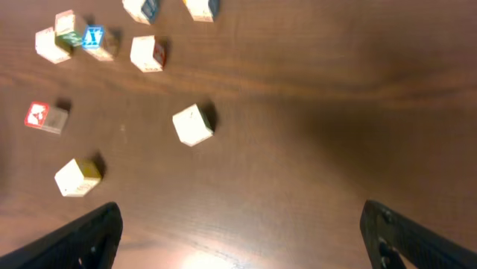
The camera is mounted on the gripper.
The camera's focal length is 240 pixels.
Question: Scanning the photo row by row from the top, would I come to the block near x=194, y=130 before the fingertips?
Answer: Yes.

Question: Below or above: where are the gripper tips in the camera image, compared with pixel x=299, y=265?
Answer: In the camera image, the gripper tips are above pixel x=299, y=265.

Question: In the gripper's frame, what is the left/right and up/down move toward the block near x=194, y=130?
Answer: Move 45 mm left and 33 mm down.

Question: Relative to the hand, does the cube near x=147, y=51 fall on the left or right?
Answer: Pretty sure it's left.

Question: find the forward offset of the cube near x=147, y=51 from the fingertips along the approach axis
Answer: 235 mm from the fingertips.

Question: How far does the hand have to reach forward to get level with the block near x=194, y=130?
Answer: 164 mm ahead.

